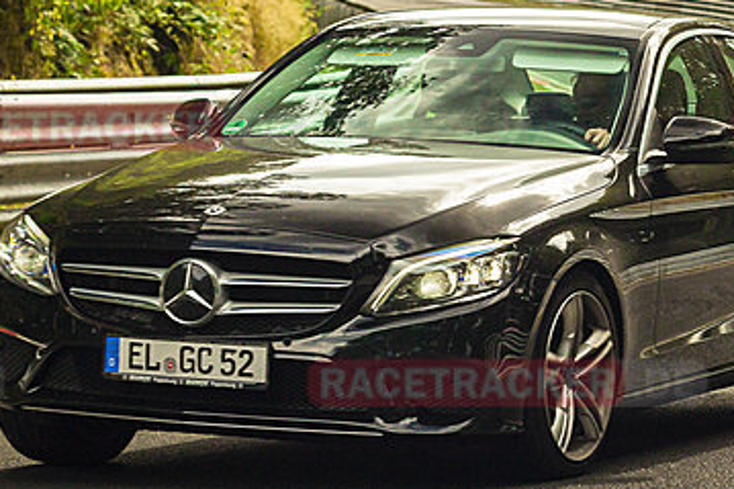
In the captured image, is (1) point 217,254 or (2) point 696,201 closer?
(1) point 217,254

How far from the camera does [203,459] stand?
15745 mm

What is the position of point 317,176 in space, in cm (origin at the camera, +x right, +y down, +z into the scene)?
(-17, -23, 1473)

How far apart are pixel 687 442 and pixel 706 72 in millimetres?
1677

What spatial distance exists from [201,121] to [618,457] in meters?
2.14

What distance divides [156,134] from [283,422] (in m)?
14.7

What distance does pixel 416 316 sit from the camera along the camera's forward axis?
13.7 meters

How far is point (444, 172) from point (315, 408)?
1401mm

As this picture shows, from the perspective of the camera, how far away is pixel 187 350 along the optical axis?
13.8 metres

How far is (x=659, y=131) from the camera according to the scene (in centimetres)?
1658

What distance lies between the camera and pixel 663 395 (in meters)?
16.2

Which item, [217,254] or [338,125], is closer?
[217,254]

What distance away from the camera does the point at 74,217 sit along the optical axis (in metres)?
14.5

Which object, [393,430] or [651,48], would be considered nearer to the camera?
[393,430]

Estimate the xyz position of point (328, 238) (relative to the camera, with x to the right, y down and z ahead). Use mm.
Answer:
(-122, -19, 13778)

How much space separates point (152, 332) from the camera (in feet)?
45.5

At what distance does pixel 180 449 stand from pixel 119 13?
25314mm

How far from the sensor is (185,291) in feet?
45.3

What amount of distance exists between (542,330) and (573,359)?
54cm

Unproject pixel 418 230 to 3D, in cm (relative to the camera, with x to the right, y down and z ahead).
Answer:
(16, -5, 1393)

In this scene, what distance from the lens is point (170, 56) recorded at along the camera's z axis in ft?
144
